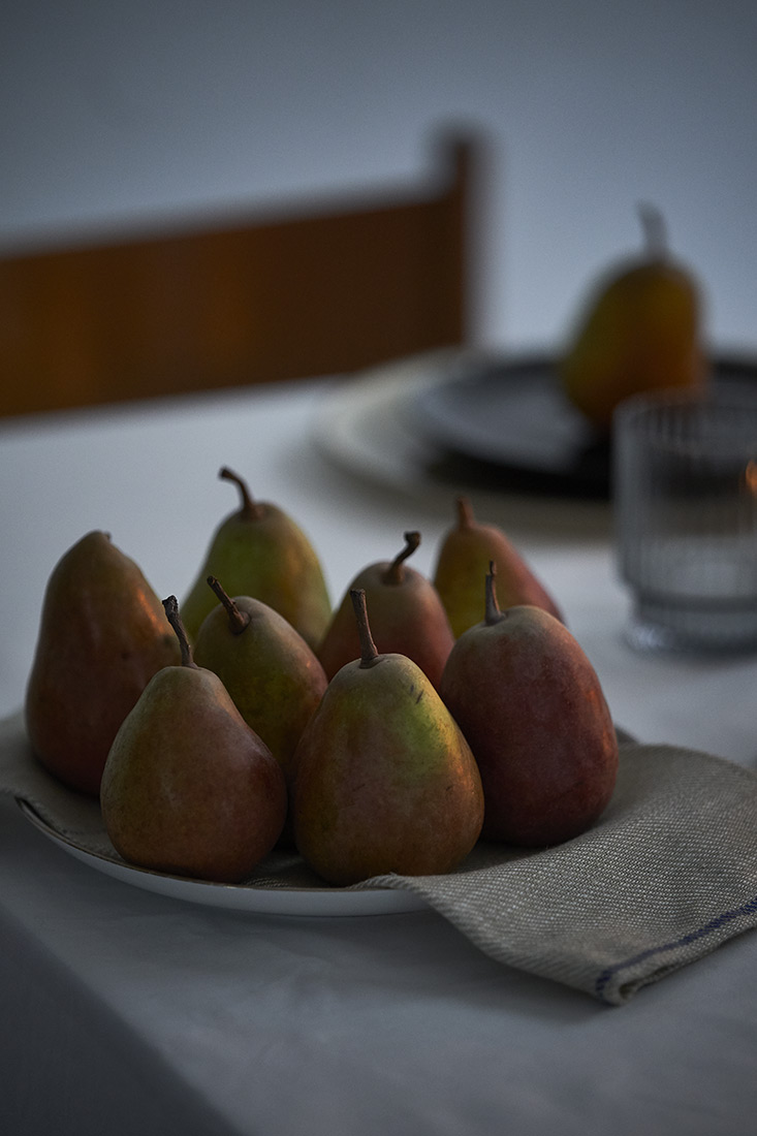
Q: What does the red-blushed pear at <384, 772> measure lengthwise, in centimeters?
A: 10.7 centimetres
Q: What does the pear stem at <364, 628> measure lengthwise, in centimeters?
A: 3.1 centimetres
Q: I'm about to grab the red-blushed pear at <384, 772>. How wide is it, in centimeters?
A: 6.9 centimetres
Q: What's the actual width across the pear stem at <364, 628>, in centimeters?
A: 0.4 centimetres
